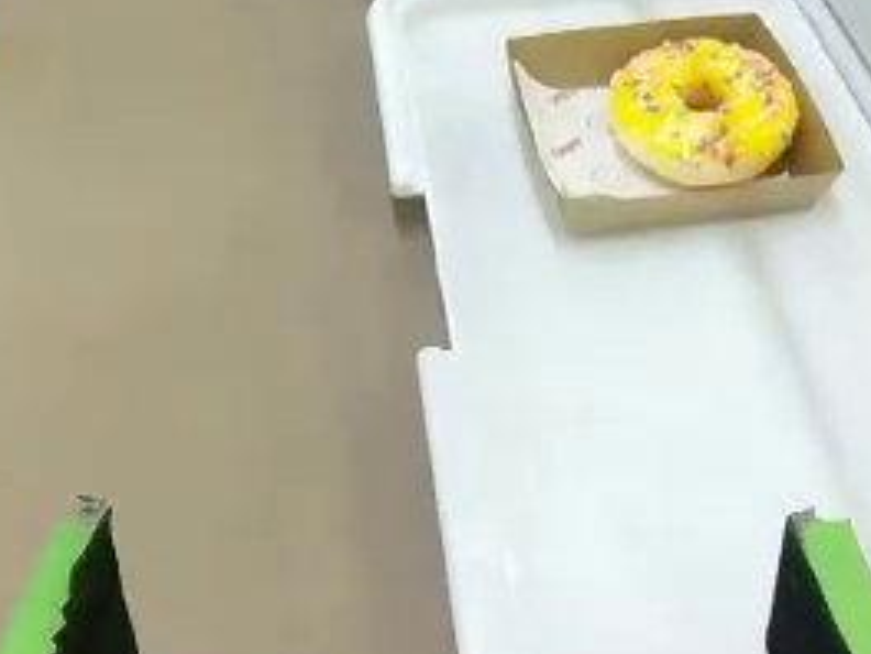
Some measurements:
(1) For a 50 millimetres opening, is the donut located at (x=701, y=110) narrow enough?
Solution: no
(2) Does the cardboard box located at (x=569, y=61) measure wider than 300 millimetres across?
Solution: no
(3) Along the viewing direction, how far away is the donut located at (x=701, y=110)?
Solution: 599 millimetres
